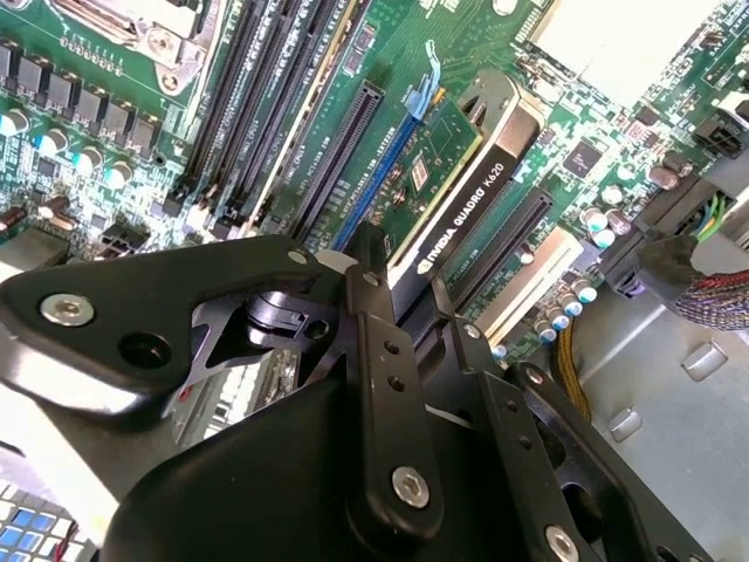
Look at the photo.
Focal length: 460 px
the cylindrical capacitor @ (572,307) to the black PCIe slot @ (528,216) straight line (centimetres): 5.3
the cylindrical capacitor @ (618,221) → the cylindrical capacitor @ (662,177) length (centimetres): 2.3
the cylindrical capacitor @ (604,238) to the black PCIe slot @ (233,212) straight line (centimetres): 15.5
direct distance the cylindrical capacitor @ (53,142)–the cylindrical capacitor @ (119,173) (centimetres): 2.5
